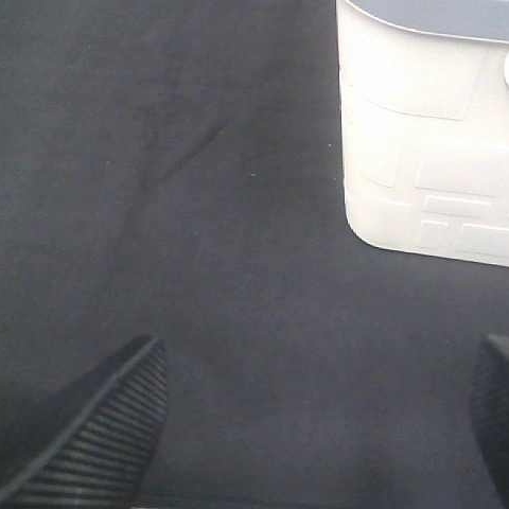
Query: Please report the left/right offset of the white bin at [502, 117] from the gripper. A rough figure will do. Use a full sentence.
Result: The left/right gap between the gripper fingers and the white bin at [502, 117] measures 0.08 m to the right.
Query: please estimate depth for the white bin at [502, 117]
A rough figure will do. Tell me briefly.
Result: The white bin at [502, 117] sits 0.24 m from the camera.
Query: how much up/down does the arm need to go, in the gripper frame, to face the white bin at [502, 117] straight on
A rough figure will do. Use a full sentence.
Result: The gripper-frame vertical offset from the gripper line to the white bin at [502, 117] comes out to 0.04 m up.
